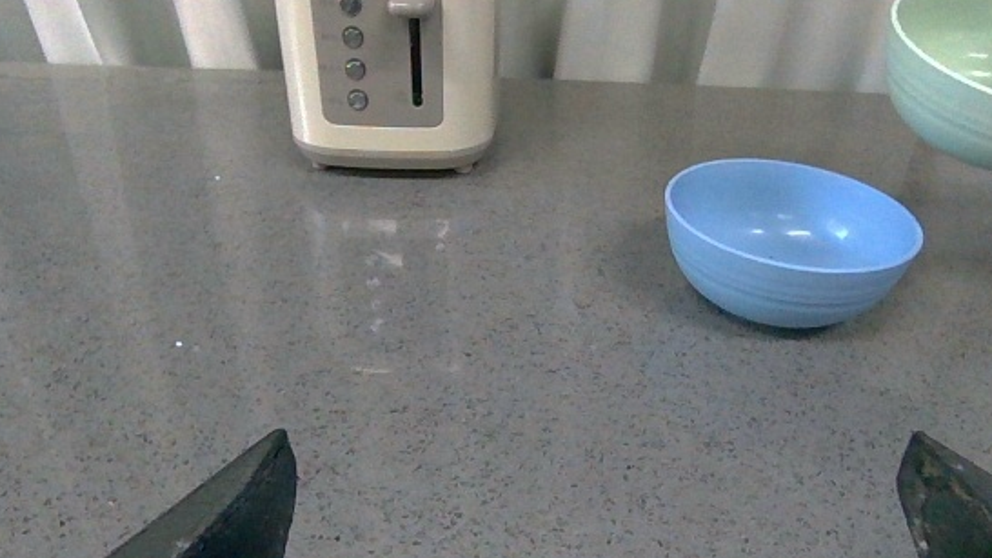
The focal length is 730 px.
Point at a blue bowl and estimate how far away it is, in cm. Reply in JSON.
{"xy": [791, 244], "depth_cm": 44.1}
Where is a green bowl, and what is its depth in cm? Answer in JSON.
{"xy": [972, 84], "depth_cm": 34.5}
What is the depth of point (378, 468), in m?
0.295
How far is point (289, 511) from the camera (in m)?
0.100
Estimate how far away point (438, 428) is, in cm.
31.6
